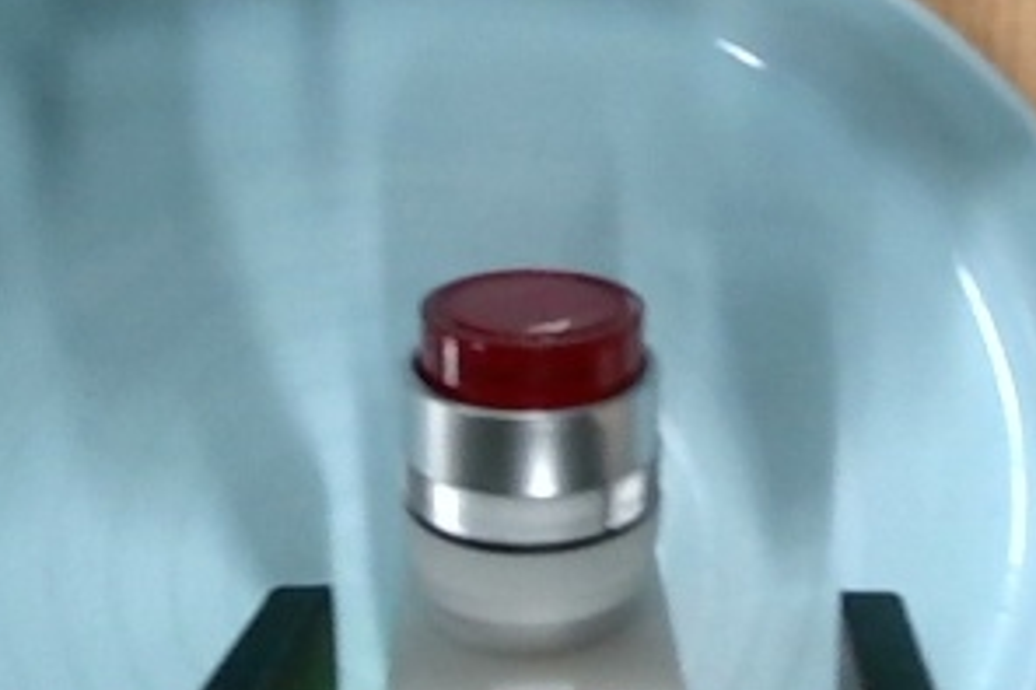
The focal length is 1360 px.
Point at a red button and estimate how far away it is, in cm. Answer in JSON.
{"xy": [512, 334], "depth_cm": 13.7}
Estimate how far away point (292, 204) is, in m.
0.157
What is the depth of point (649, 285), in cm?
16.3
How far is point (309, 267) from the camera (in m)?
0.160
